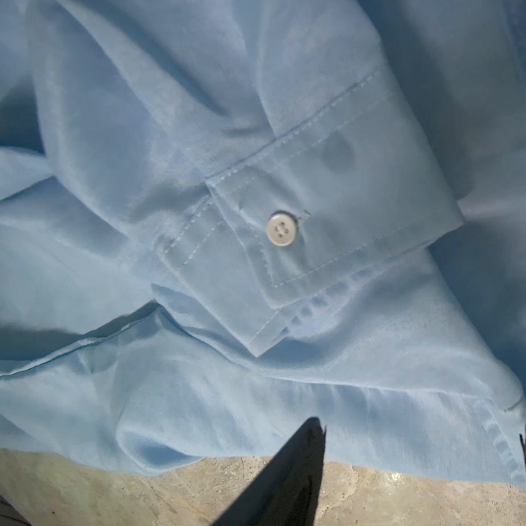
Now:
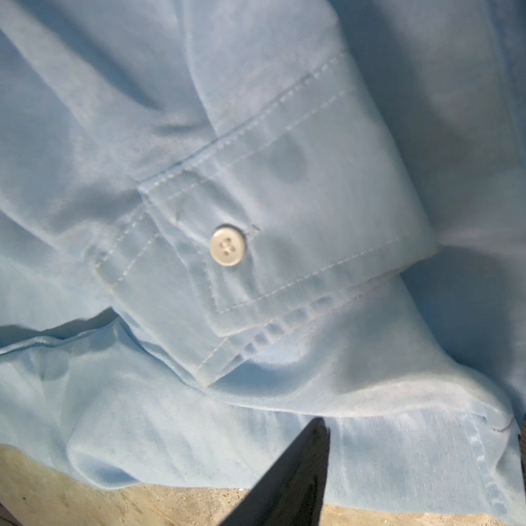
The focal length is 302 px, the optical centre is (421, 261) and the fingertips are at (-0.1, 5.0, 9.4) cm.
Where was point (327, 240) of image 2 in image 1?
[369, 219]
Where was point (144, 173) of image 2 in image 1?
[213, 169]
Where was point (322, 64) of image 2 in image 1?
[367, 75]
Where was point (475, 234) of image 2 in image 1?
[495, 205]
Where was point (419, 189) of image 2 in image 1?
[445, 171]
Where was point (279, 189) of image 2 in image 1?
[330, 178]
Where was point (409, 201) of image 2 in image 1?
[438, 182]
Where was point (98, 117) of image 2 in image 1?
[179, 123]
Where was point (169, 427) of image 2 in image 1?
[215, 402]
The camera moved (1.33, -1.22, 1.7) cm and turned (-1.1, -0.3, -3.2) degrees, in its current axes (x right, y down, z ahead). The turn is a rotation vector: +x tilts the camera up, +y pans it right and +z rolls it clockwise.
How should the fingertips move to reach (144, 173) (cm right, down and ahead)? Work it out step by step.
In image 1: (213, 169)
Lens distortion: small
Corrected for the turn = (213, 169) rotated by (1.1, 0.3, 3.2) degrees = (220, 151)
Disparity in x = 220 - 144 = 76 px
Pixels from centre = 220 - 421 = -201 px
Depth = (focal length * move right - pixels from centre * move ahead) / disparity = (302 * 1.33 - (-201) * 1.7) / 76 = (401.66 - (-341.7)) / 76 = 743.36 / 76 = 9.8 cm
Right of the camera ≈ -9.0 cm
Down from the camera ≈ -2.7 cm
Offset = (right, down, depth) - fingertips = (-9.0, -2.7, 9.8) - (-0.1, 5.0, 9.4) = (-8.9, -7.7, 0.4) cm
If I closed now, would that point be between the fingertips? no
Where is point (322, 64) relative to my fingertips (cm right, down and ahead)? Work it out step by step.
In image 1: (367, 75)
Lens distortion: small
Corrected for the turn = (367, 75) rotated by (1.1, 0.3, 3.2) degrees = (379, 64)
Disparity in x = 379 - 322 = 57 px
Pixels from centre = 379 - 421 = -42 px
Depth = (focal length * move right - pixels from centre * move ahead) / disparity = (302 * 1.33 - (-42) * 1.7) / 57 = (401.66 - (-71.4)) / 57 = 473.06 / 57 = 8.3 cm
Right of the camera ≈ -2.7 cm
Down from the camera ≈ -5.1 cm
Offset = (right, down, depth) - fingertips = (-2.7, -5.1, 8.3) - (-0.1, 5.0, 9.4) = (-2.6, -10.1, -1.1) cm
If I closed now, would that point be between the fingertips? no
